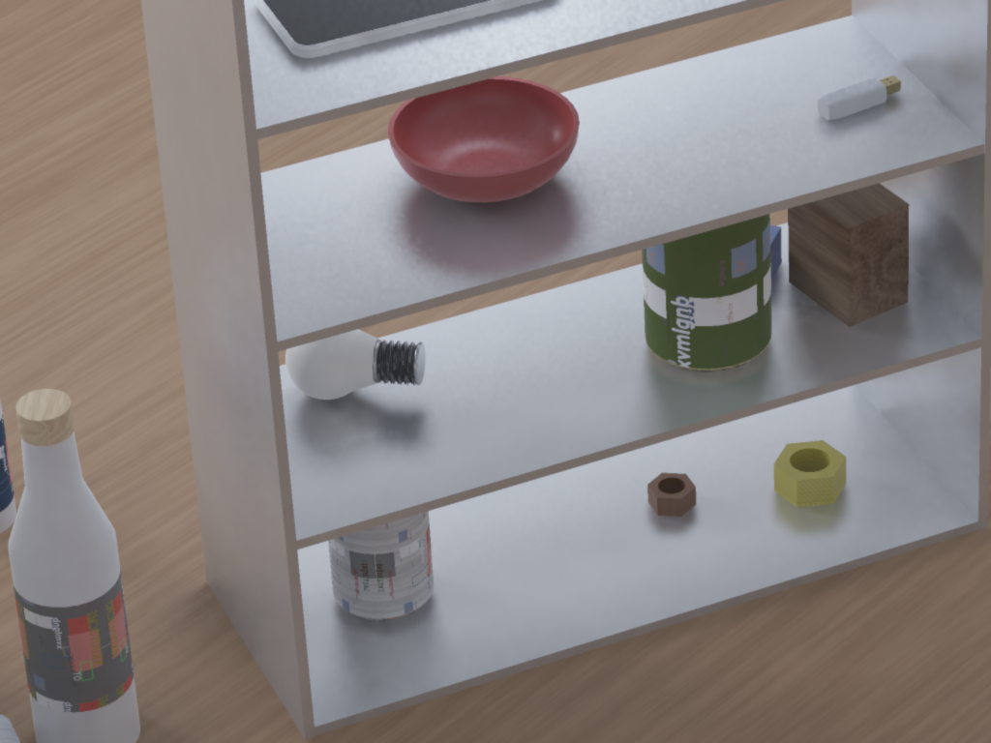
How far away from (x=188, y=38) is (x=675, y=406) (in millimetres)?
379

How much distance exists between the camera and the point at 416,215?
7.733ft

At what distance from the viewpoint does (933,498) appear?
2561mm

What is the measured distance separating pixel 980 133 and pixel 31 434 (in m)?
0.560

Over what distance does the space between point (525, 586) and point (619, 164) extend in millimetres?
277

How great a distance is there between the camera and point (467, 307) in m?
2.769

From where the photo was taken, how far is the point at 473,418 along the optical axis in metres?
2.424

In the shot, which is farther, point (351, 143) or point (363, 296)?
point (351, 143)

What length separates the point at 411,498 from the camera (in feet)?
7.755

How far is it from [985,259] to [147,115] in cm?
77.4

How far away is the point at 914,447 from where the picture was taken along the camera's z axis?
2601mm

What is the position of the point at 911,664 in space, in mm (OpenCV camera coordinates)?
(240, 169, 2442)

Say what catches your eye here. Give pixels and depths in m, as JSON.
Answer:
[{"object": "bulb", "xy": [353, 364], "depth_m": 2.420}]

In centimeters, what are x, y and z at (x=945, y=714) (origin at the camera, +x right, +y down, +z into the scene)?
(25.5, 19.5, 240.4)

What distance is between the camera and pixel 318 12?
2.265 m

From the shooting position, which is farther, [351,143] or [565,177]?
[351,143]

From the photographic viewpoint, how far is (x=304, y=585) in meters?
2.522

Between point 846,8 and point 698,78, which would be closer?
point 698,78
